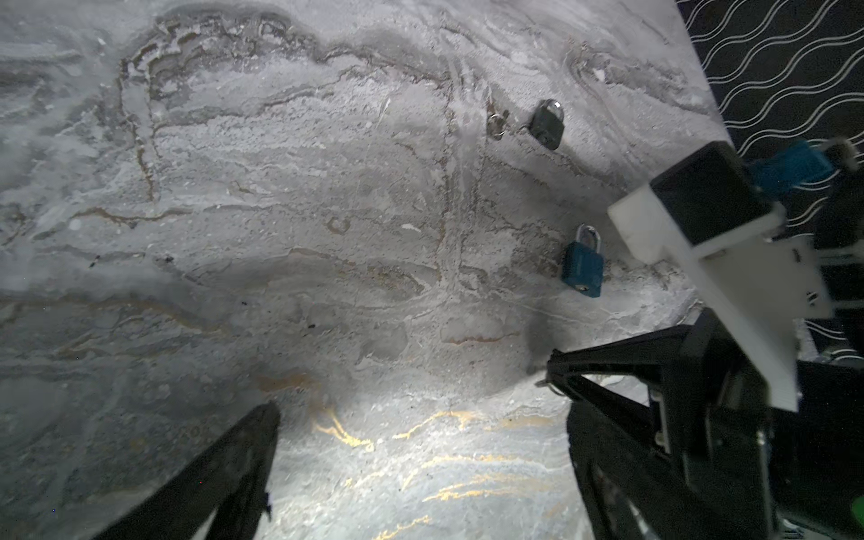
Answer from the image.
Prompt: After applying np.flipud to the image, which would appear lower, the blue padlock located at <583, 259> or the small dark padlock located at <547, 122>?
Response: the small dark padlock

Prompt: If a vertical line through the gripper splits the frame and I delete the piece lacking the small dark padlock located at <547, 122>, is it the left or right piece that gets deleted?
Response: left

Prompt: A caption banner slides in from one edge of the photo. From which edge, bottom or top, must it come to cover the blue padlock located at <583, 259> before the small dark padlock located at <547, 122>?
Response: bottom

